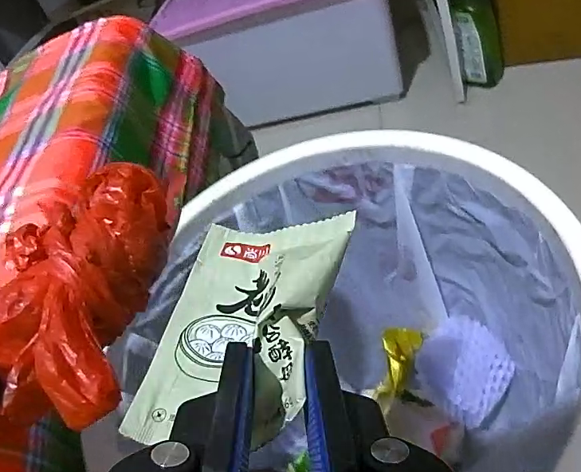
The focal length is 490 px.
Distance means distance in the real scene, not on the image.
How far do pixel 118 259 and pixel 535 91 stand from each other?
1024 millimetres

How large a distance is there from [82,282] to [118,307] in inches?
0.60

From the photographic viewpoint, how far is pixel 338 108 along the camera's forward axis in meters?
1.08

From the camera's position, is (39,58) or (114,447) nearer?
(114,447)

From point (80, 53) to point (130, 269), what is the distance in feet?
1.16

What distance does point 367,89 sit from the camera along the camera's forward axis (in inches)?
40.79

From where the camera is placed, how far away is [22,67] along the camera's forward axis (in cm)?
47.3

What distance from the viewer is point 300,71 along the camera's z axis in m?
1.01

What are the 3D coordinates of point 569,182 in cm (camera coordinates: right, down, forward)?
(49.4, -9.3, 76.5)

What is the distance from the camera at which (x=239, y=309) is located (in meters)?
0.15

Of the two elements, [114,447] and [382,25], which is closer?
[114,447]

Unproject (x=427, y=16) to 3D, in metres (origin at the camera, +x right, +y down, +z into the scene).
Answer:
(0.388, -0.613, 1.240)

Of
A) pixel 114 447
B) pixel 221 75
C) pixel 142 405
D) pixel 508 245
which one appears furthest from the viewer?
pixel 221 75

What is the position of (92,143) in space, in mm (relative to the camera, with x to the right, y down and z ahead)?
(-135, -64, 314)

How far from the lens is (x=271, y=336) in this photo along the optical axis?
0.13 m

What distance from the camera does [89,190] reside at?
0.17 metres

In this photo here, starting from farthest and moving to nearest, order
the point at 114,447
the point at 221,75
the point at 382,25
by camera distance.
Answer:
the point at 221,75
the point at 382,25
the point at 114,447

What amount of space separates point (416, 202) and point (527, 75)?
90.4 cm

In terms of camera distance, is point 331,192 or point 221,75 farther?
point 221,75

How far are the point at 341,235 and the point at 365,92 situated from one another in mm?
967

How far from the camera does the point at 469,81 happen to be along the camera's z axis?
3.258ft

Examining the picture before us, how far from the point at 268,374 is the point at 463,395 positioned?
0.22 m

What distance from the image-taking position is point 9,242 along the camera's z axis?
15.4 cm
